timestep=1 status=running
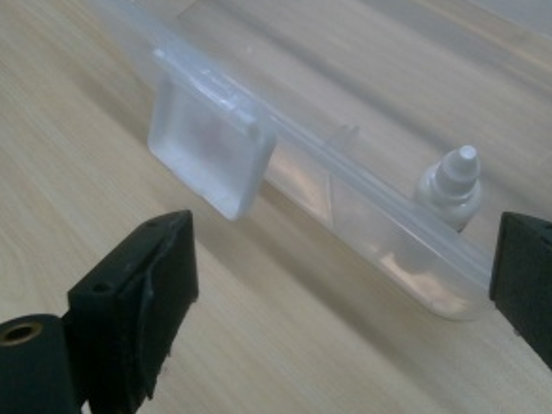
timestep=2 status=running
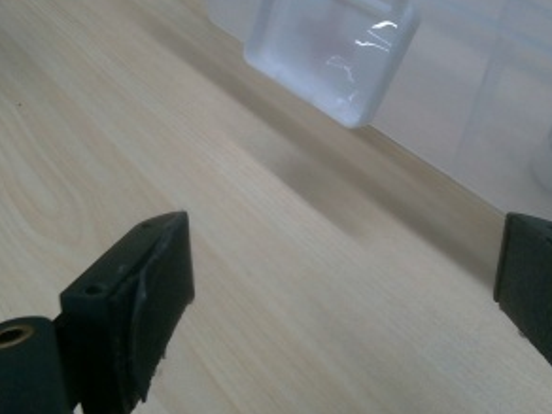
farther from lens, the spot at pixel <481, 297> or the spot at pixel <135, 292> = spot at pixel <481, 297>
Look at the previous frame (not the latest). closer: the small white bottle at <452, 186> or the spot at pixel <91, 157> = small white bottle at <452, 186>
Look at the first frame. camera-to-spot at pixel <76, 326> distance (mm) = 68
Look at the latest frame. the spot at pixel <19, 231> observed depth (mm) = 228
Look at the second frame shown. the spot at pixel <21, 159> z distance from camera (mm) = 252
